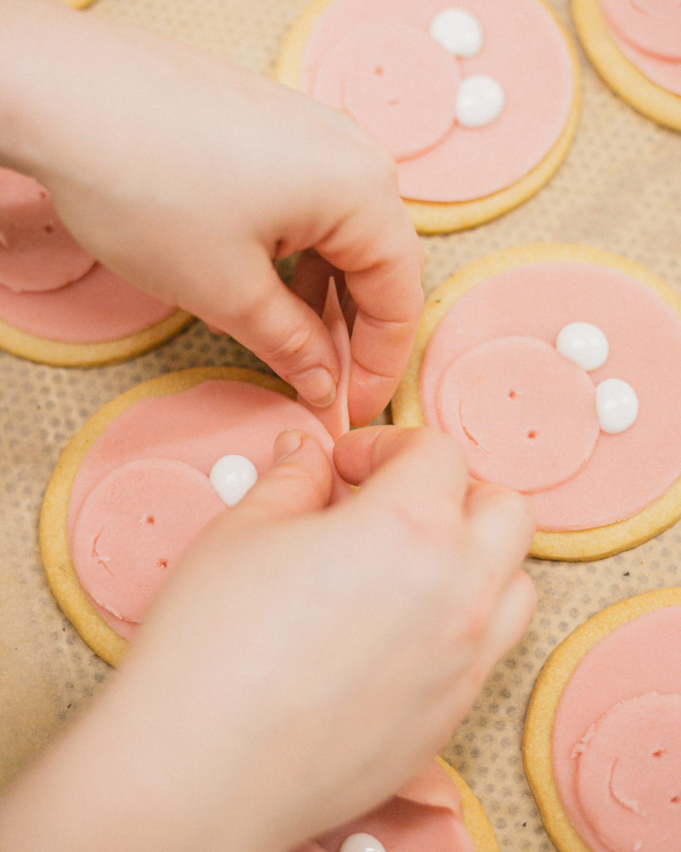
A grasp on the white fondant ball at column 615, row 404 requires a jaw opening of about 1.3 cm.
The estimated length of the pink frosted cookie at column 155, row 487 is 7.1 cm.
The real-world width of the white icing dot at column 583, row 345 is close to 1.3 cm.
